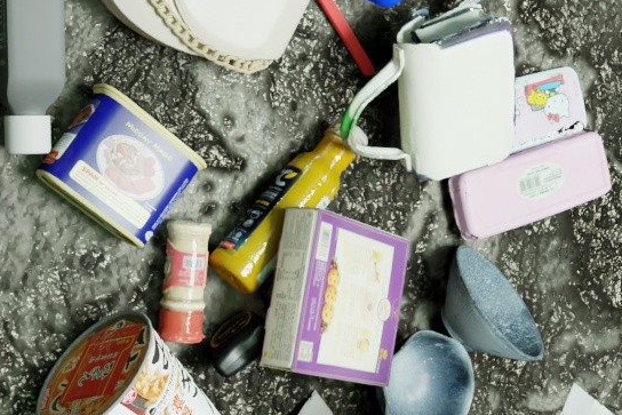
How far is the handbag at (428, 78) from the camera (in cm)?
98.1
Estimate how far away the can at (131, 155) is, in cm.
89.6
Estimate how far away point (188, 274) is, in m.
0.912
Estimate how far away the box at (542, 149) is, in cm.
110.5
